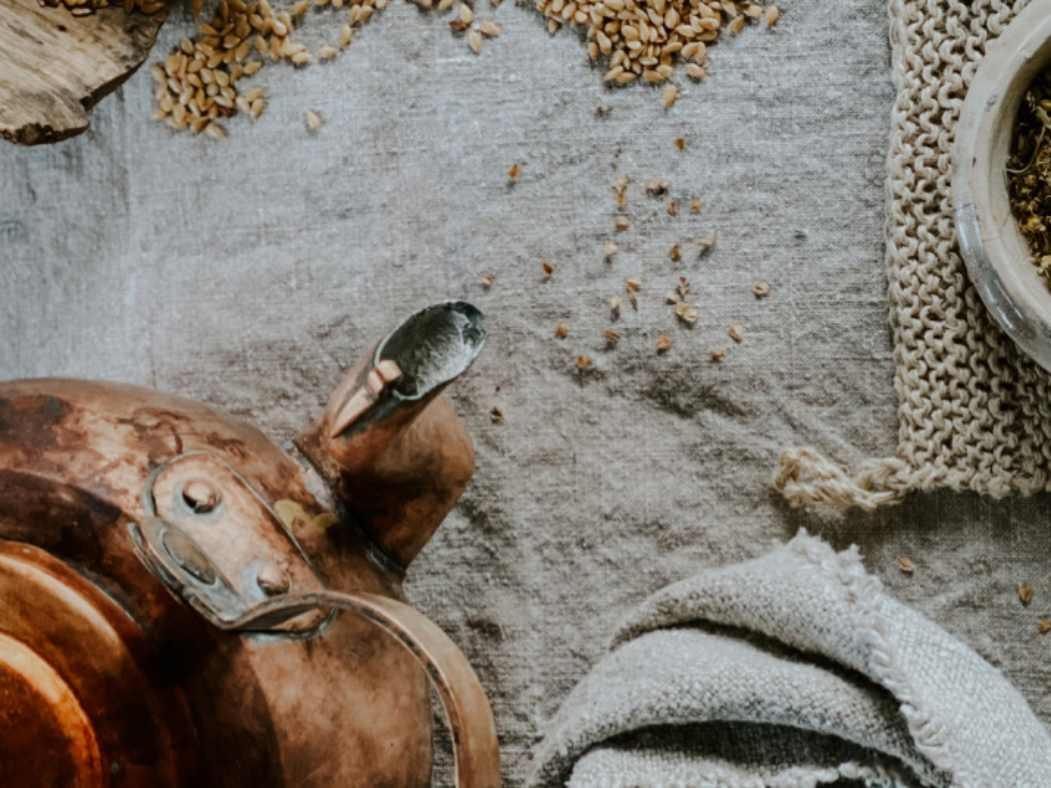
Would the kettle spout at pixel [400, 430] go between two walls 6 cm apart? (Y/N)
Y
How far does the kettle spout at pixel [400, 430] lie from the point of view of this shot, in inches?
The camera sees the kettle spout at pixel [400, 430] at a depth of 15.0 in.
